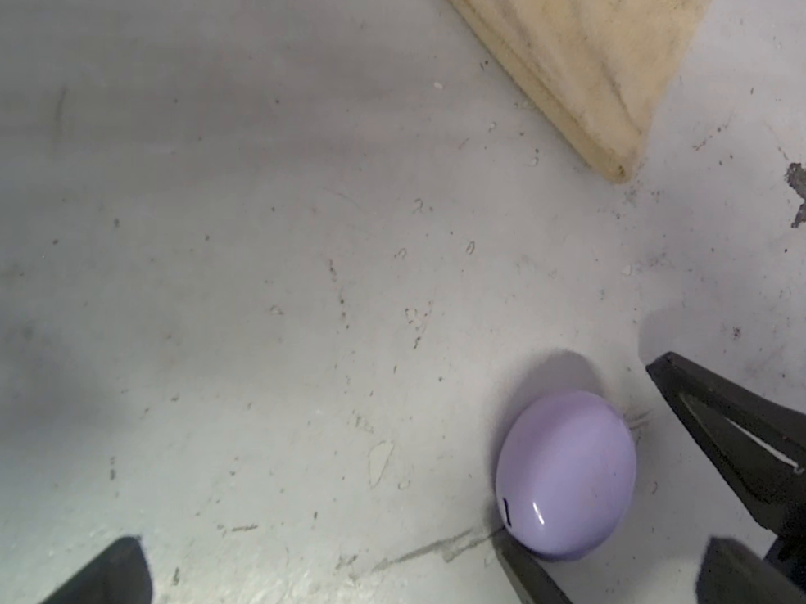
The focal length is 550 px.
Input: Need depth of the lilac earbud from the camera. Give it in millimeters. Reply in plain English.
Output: The lilac earbud has a depth from the camera of 165 millimeters.
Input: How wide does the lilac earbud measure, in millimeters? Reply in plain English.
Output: Width-wise, the lilac earbud comes in at 45 millimeters.
